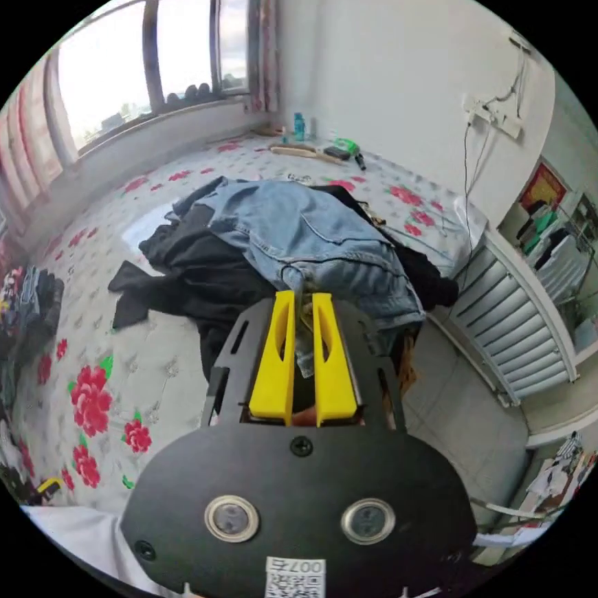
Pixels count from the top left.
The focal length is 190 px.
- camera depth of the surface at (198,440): 0.04 meters
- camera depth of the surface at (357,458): 0.04 meters
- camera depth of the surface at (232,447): 0.04 meters
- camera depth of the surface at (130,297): 0.31 meters
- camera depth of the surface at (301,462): 0.04 meters
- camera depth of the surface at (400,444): 0.04 meters
